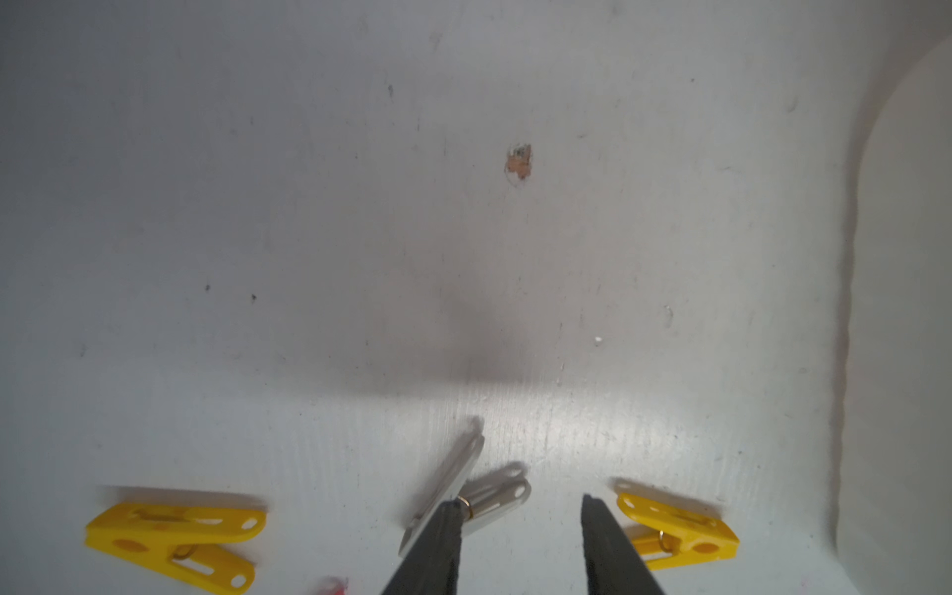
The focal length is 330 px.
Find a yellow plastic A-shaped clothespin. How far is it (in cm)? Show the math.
Location: (692, 536)
Edges: (664, 568), (682, 509)
Apparent size = √((682 − 664)² + (568 − 509)²) = 62 px
Real size ≈ 2.6 cm
Distance = focal length × real size / apparent size = 330 × 2.6 / 62 = 13.8 cm
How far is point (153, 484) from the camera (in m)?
0.13
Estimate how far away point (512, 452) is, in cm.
13.6
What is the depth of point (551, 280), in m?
0.12
